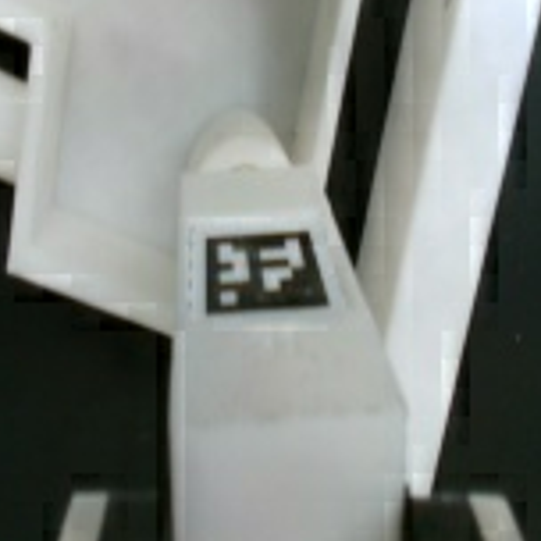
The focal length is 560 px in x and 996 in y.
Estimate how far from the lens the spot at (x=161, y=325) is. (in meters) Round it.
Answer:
Roughly 0.14 meters from the viewpoint.
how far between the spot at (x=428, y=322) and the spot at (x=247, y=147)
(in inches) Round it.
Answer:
It's about 2 inches.
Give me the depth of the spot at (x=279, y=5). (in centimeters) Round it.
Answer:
16 centimeters or so.
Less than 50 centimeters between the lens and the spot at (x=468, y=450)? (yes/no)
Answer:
yes
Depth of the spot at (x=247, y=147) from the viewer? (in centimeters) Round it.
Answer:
Somewhere near 14 centimeters.
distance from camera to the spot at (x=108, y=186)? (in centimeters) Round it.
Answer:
It's roughly 16 centimeters from the lens.
